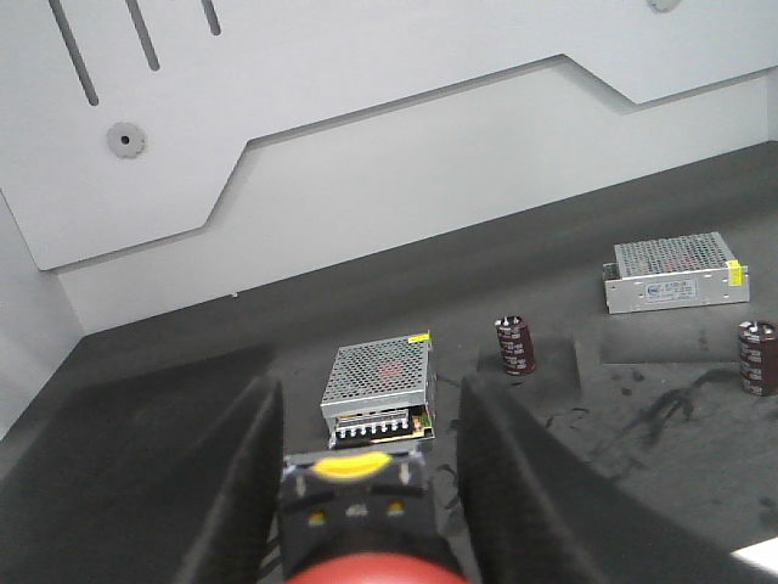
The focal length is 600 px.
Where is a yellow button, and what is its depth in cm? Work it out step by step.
Location: (333, 467)
Edges: (315, 472), (389, 462)
Span in pixels = √((389 - 315)² + (472 - 462)²) = 75 px
Physical span ≈ 1.3 cm
Depth = focal length · physical span / span in pixels = 600 · 1.3 / 75 = 10.4 cm
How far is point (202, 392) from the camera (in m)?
0.709
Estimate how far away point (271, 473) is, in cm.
10.3
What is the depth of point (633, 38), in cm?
93.3
